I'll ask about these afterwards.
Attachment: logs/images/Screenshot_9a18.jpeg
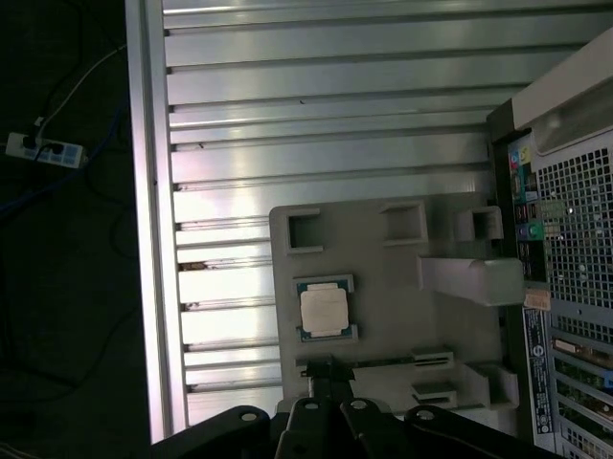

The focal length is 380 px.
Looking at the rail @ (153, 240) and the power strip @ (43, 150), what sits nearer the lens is the rail.
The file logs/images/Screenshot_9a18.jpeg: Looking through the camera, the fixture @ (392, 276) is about 369 mm away.
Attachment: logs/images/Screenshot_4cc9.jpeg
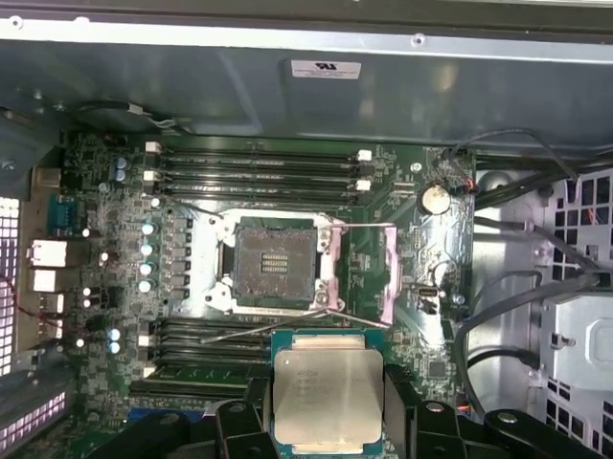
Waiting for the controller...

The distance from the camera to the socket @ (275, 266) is 276 mm.
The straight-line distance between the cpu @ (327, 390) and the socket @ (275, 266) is 141 mm.
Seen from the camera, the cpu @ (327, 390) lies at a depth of 144 mm.
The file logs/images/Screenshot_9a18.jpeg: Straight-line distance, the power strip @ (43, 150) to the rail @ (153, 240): 1052 mm.
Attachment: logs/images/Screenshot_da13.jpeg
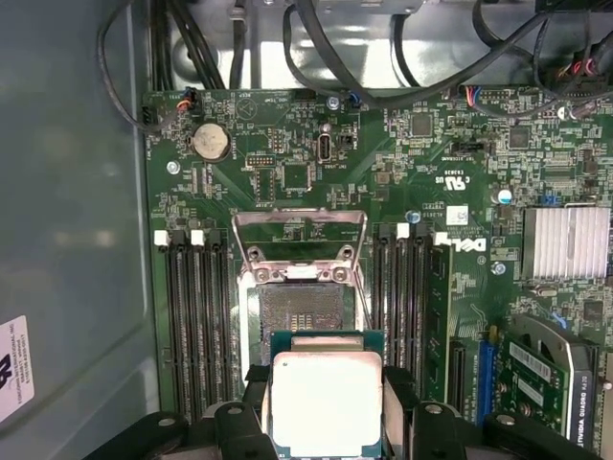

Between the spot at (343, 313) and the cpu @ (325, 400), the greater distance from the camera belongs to the spot at (343, 313).
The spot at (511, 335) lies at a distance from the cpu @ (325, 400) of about 127 mm.
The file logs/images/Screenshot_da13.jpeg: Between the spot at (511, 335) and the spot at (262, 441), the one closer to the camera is the spot at (262, 441).
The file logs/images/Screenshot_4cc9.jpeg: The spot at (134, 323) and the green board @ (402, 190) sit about 223 mm from each other.
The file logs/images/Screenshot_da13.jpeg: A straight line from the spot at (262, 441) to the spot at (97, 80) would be 174 mm long.
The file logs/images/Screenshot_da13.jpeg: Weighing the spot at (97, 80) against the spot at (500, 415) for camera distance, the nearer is the spot at (500, 415).
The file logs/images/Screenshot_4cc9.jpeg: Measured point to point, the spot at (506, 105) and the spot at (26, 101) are 258 mm apart.
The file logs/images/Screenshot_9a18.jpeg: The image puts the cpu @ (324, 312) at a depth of 351 mm.
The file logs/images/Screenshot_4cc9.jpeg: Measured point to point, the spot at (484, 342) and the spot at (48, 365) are 324 mm apart.
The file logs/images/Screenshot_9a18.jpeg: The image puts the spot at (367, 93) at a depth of 383 mm.
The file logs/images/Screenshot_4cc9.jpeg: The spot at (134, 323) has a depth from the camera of 281 mm.
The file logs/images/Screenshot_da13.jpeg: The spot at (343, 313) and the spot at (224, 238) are 86 mm apart.
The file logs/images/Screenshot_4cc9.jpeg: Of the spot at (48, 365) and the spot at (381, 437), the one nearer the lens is the spot at (381, 437).
